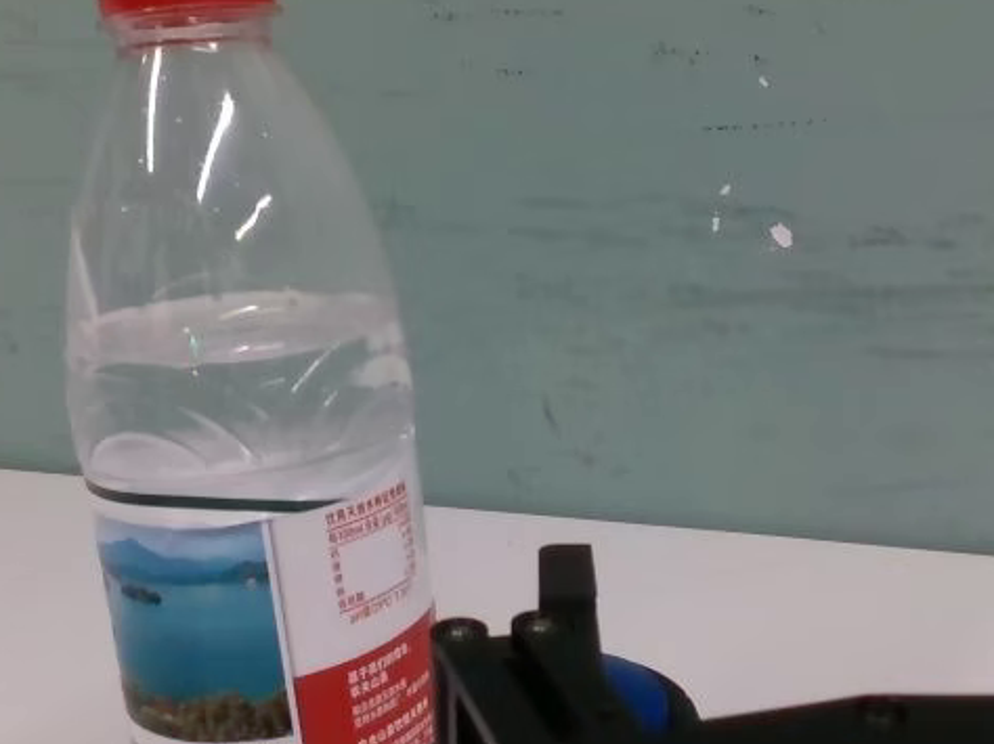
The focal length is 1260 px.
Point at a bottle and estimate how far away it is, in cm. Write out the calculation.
Position in the image: (240, 392)
Edge pixels: (69, 412), (406, 375)
Size in pixels = sqrt((406 - 69)^2 + (412 - 375)^2) = 339 px
Actual size: about 6.2 cm
Depth = focal length * actual size / size in pixels = 1260 * 6.2 / 339 = 23.0 cm
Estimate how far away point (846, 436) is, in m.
0.496
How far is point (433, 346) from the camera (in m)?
0.566
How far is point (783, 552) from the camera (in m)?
0.499
